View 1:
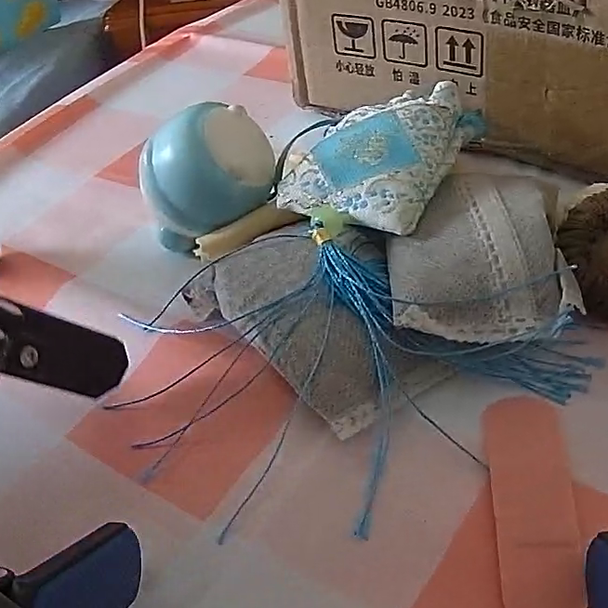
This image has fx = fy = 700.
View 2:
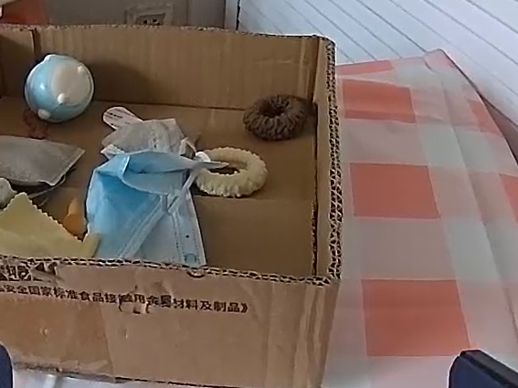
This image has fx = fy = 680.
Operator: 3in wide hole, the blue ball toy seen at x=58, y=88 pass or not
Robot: yes
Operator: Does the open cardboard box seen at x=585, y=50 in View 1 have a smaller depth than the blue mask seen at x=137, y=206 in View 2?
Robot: yes
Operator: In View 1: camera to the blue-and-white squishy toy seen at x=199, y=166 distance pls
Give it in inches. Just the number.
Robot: 8.2
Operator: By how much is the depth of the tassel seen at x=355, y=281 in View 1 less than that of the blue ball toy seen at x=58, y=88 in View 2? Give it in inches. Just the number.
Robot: 9.7
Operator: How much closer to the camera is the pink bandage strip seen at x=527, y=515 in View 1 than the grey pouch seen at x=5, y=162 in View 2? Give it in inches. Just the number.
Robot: 8.7
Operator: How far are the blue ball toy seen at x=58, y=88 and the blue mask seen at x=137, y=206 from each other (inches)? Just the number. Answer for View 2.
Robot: 4.9
